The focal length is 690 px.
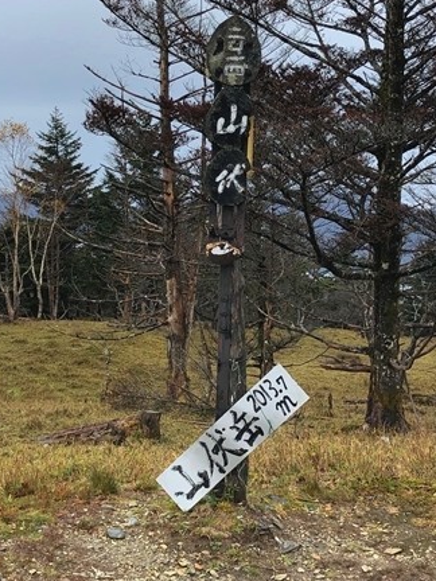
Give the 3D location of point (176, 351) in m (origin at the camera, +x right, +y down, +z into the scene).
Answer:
(-0.96, 1.44, 16.27)

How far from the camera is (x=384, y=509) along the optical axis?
4.78 m

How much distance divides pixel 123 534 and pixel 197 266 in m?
12.8

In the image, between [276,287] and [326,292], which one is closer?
[276,287]

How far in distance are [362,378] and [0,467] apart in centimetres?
2171

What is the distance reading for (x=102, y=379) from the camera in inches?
897

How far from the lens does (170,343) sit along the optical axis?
1654cm

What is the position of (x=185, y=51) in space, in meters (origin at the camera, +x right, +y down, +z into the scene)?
(-0.55, -4.02, 11.55)

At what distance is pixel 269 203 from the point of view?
10476mm

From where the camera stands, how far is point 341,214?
970cm

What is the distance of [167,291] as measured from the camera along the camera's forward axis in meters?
16.4

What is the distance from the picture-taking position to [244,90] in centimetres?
455

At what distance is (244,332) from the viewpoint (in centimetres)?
450

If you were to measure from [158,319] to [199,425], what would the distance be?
4409 mm

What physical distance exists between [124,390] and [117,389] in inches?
24.3

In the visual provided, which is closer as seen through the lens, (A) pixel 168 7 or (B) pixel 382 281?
(B) pixel 382 281

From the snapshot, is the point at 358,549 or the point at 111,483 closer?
the point at 358,549

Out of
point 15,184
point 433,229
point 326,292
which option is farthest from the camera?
point 15,184

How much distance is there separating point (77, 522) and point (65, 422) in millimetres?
9705

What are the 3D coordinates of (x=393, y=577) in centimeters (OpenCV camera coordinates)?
(96, 157, 380)

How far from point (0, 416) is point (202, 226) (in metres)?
5.87

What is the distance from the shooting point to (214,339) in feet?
53.0

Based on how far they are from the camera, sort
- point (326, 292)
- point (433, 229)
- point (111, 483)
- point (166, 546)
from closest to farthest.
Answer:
point (166, 546), point (111, 483), point (433, 229), point (326, 292)
